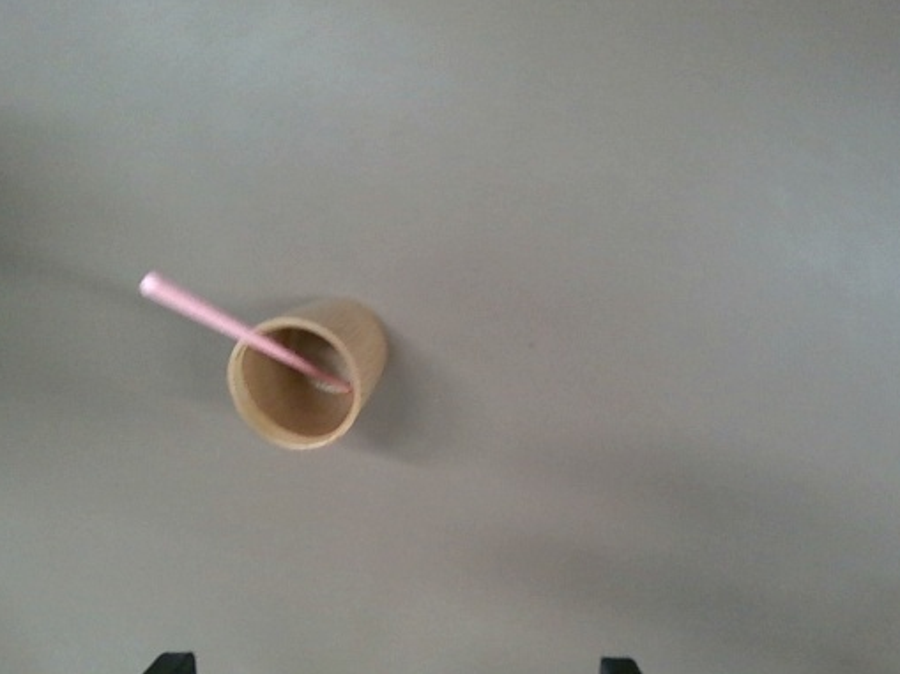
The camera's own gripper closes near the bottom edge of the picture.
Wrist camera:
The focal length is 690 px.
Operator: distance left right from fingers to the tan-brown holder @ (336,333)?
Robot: 55 mm left
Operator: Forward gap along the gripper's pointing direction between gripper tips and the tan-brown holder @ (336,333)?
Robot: Approx. 262 mm
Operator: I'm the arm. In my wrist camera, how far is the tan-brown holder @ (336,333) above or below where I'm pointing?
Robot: 85 mm up
